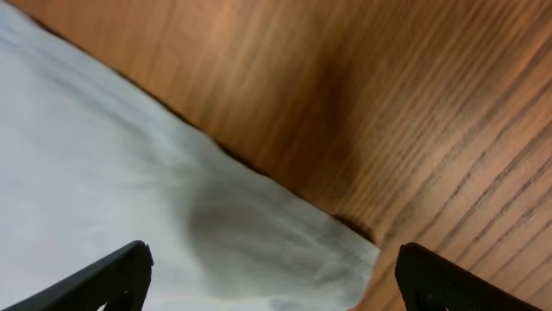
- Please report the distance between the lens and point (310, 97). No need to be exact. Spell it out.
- One hundred eleven millimetres
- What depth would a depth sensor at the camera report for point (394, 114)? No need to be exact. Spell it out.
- One hundred nine millimetres
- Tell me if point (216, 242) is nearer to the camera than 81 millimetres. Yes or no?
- No
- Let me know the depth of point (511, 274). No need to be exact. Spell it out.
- One hundred twenty-eight millimetres
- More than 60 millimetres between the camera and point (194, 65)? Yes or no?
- Yes
